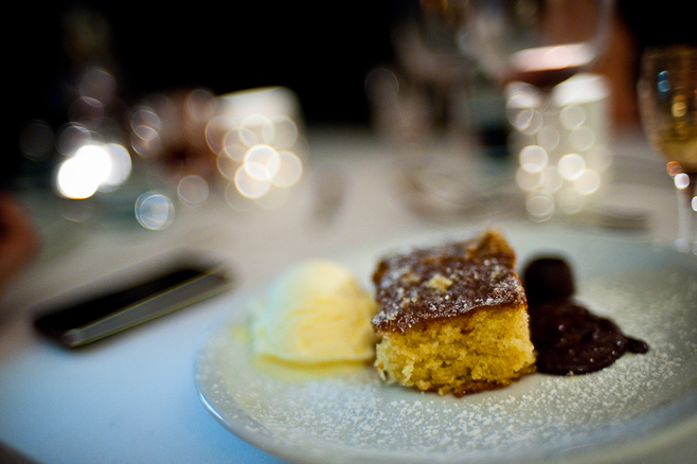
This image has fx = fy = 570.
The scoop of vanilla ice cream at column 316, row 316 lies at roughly 9.8 in from the camera.
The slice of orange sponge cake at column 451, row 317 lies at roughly 8.2 in from the camera.
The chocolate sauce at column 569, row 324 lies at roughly 8.6 in from the camera.
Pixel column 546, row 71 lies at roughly 12.7 in from the camera.
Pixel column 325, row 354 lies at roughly 9.3 in from the camera.
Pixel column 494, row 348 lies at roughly 8.2 in from the camera.
